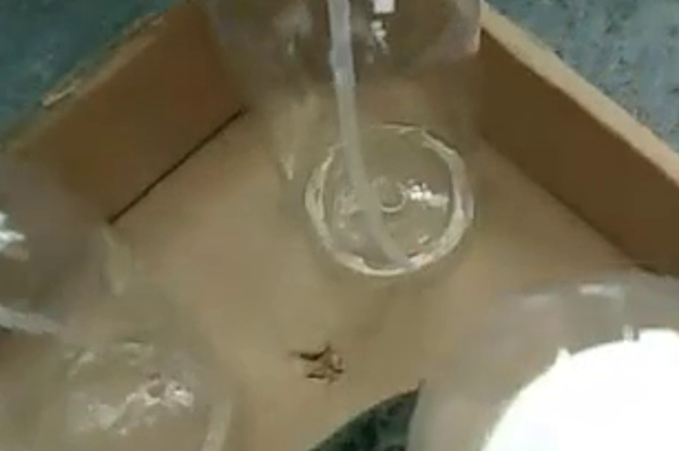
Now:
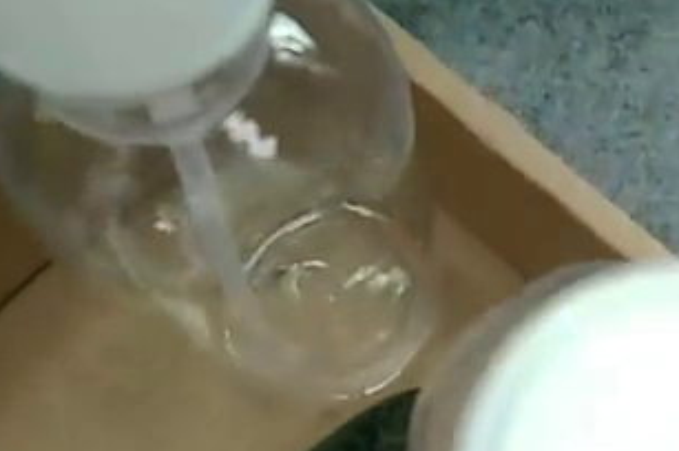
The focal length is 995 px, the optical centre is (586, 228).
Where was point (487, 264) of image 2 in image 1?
[511, 174]
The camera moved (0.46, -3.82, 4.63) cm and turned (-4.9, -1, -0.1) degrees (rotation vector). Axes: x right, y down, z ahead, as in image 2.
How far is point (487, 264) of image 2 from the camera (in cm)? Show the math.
Match in image 1: (511, 174)
Lens distortion: small
Corrected for the turn = (511, 174) rotated by (4.9, 1, 0.1) degrees = (528, 88)
Shift in y = 88 - 264 = -176 px
Pixels from centre = 88 - 228 = -140 px
Depth = (focal length · move down - pixels from centre · move ahead) / shift = (995 · (-3.82) - (-140) · 4.63) / (-176) = (-3800.9 - (-648.2)) / (-176) = -3152.7 / (-176) = 17.9 cm
